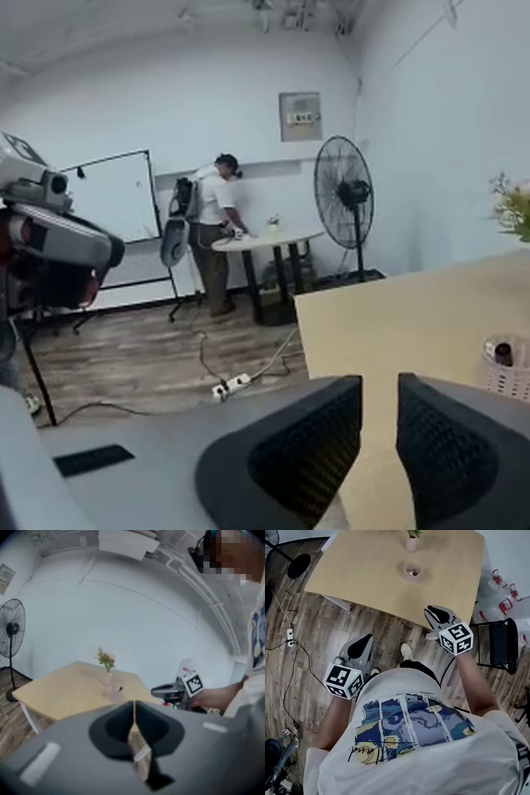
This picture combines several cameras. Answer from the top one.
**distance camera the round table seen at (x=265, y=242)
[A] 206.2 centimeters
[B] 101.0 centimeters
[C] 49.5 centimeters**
A

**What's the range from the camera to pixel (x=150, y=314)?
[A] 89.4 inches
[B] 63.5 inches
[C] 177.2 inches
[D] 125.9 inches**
D

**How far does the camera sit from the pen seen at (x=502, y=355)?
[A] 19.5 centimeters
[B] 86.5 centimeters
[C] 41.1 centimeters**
A

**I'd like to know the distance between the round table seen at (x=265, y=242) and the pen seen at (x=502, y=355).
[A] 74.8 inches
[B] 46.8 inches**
A

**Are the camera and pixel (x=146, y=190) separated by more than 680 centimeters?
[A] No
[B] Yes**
A

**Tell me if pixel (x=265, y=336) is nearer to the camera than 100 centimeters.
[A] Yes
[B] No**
B

